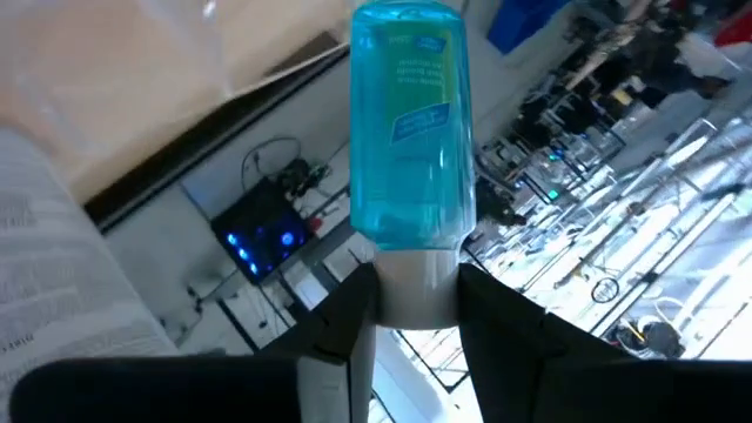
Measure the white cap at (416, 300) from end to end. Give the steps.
Physical span: about 1.9 cm
Edge pixels: (416, 250), (416, 329)
Span in the image = 329 - 250 = 79 px
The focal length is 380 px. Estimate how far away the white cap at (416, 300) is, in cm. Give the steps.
Distance = focal length * physical span / span in the image = 380 * 1.9 / 79 = 9.1 cm
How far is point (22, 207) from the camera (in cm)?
16.1
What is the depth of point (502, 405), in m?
0.07
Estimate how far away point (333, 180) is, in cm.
289.0
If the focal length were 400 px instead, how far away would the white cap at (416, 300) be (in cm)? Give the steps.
Distance = focal length * physical span / span in the image = 400 * 1.9 / 79 = 9.6 cm
